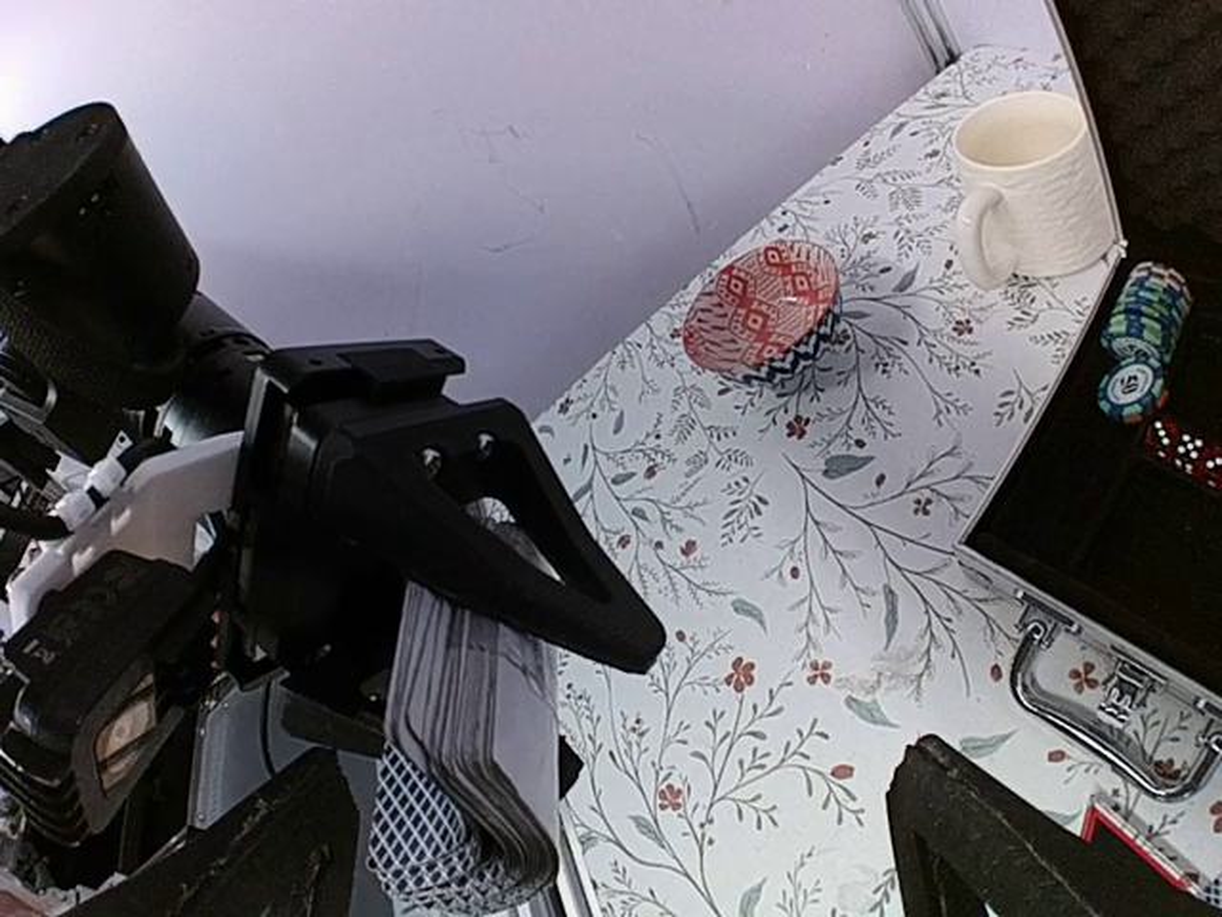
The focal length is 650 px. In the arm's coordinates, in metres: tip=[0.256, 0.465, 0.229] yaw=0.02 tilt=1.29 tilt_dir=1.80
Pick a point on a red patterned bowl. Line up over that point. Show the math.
Red patterned bowl: pixel (753, 323)
Spot straight below the gripper: (926, 864)
Gap right in the image ≈ -0.014 m
Gap up in the image ≈ 0.369 m
Image right, in the arm's axes = (cos(yaw), sin(yaw)) = (cos(0.02), sin(0.02)) = (1.000, 0.020)
Image up, in the arm's axes = (-sin(yaw), cos(yaw)) = (-0.020, 1.000)
Move = gap right × image right + gap up × image up = -0.014 × (1.000, 0.020) + 0.369 × (-0.020, 1.000) = (-0.021, 0.369) m
Goal = tip + move = (0.256, 0.465) + (-0.021, 0.369) = (0.235, 0.834) m
Distance to move = √((-0.021)² + 0.369²) = 0.370 m
Already lined up (within 0.02 m)? 0.370 ≥ 0.02, so no
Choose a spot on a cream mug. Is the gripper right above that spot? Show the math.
Cream mug: pixel (1033, 218)
Spot straight below the gripper: (926, 864)
Gap right in the image ≈ 0.185 m
Gap up in the image ≈ 0.281 m
Image right, in the arm's axes = (cos(yaw), sin(yaw)) = (cos(0.02), sin(0.02)) = (1.000, 0.020)
Image up, in the arm's axes = (-sin(yaw), cos(yaw)) = (-0.020, 1.000)
Move = gap right × image right + gap up × image up = 0.185 × (1.000, 0.020) + 0.281 × (-0.020, 1.000) = (0.179, 0.285) m
Goal = tip + move = (0.256, 0.465) + (0.179, 0.285) = (0.435, 0.750) m
Distance to move = √(0.179² + 0.285²) = 0.337 m
Lined up (within 0.02 m)? 0.337 ≥ 0.02, so no
